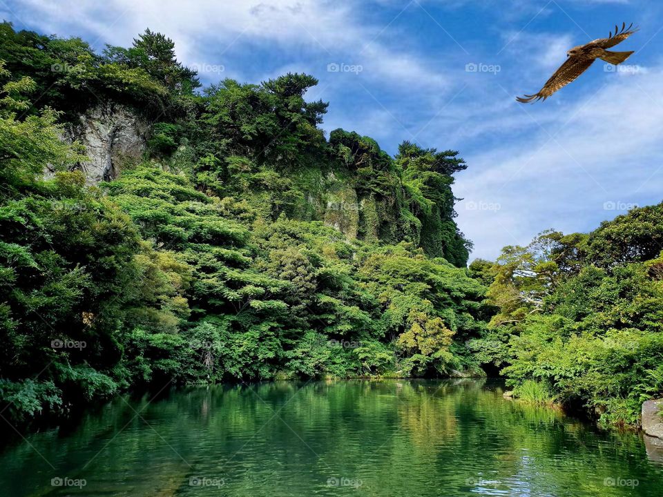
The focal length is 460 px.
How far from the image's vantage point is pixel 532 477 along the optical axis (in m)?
8.25

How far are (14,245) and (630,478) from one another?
12796mm

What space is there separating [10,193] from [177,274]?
537 inches

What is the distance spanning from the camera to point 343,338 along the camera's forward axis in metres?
33.3

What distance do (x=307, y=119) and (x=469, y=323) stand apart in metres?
25.3

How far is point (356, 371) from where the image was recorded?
32688 mm

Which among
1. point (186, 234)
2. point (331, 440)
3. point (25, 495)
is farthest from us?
point (186, 234)

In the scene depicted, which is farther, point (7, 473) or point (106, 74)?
point (106, 74)

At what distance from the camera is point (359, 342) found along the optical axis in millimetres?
32844

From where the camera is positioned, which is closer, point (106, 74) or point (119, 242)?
point (119, 242)

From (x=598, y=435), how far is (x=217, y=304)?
22.2 m

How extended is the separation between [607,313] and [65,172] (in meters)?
19.0

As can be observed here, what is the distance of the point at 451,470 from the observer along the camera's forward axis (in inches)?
339

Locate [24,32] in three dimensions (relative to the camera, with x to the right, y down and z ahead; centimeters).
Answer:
(-2197, -1544, 3322)

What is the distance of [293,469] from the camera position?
8.59 m

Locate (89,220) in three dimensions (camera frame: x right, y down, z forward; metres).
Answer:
(-6.78, -0.78, 13.00)

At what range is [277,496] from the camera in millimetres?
7004

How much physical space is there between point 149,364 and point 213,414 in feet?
31.2

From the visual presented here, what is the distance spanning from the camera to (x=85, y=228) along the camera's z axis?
13.0 m

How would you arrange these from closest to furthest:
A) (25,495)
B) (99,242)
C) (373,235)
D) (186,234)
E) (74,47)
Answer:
(25,495) < (99,242) < (186,234) < (74,47) < (373,235)

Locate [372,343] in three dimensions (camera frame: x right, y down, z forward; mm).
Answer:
(2913, 6731, 32906)

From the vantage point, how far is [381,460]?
932 centimetres

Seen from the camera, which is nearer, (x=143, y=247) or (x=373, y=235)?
(x=143, y=247)
